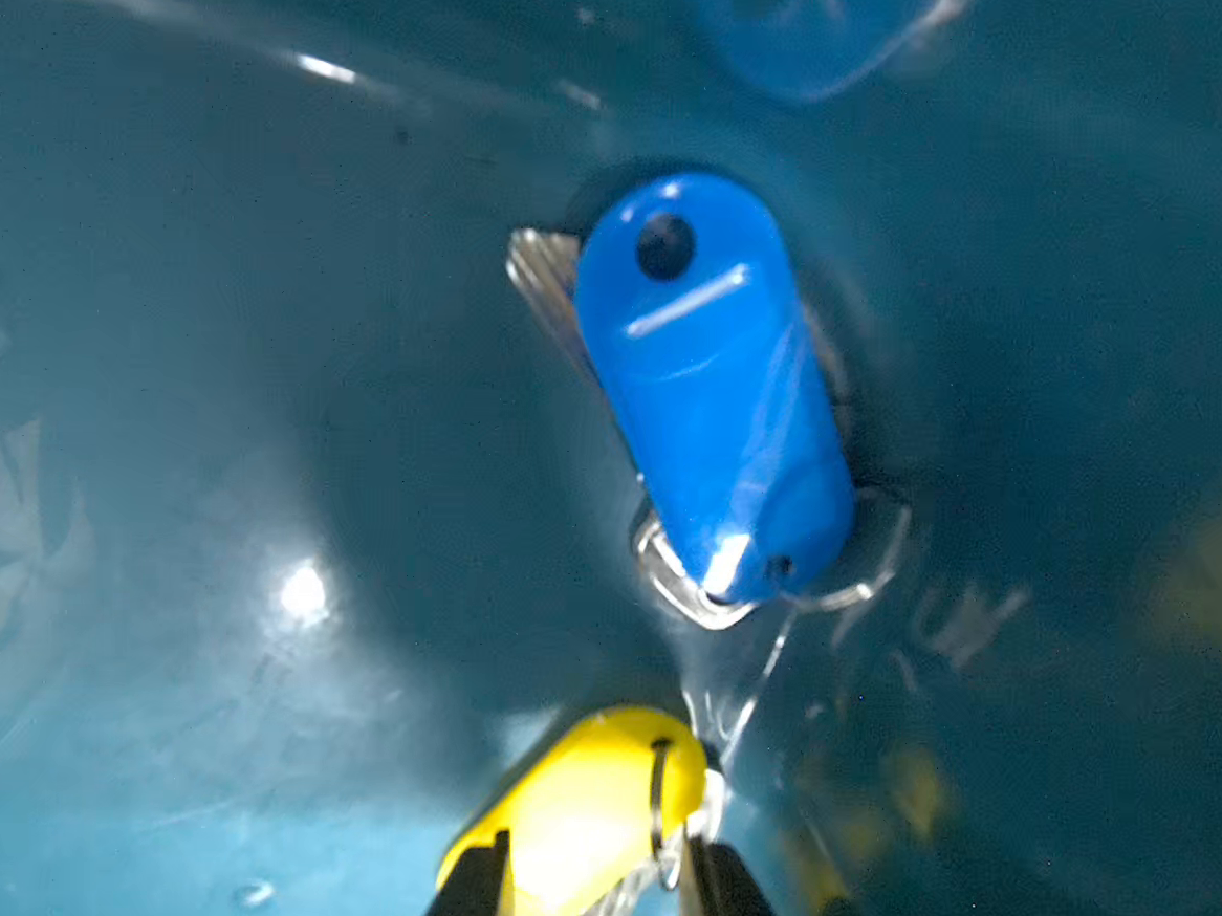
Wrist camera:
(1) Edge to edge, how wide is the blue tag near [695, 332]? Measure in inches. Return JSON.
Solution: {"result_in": 0.9}
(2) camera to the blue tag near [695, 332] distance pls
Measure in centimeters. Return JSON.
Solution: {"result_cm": 7.6}
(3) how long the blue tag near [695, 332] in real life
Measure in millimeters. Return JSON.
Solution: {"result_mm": 52}
